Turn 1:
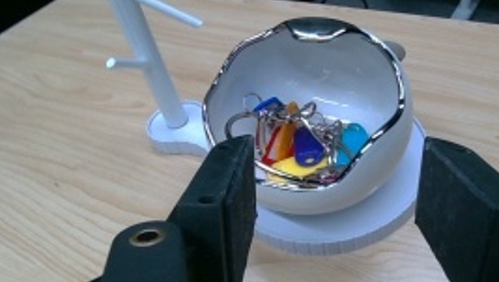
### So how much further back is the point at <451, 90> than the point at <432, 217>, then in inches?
10.4 inches.

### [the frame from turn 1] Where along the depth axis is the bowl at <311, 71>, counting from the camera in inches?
12.1 inches.

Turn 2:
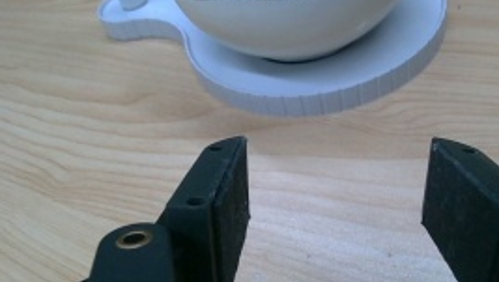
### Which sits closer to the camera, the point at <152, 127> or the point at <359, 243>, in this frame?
The point at <359, 243>.

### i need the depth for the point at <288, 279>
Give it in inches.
6.4 inches.

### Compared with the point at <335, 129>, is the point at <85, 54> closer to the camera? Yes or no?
No.

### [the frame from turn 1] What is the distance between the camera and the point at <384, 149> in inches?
8.7 inches.

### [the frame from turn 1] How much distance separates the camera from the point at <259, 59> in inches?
11.6 inches.

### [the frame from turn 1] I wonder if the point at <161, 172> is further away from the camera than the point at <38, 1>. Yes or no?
No.

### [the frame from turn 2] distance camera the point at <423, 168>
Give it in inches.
7.0 inches.

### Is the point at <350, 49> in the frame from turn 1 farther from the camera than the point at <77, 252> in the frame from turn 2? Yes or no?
Yes.

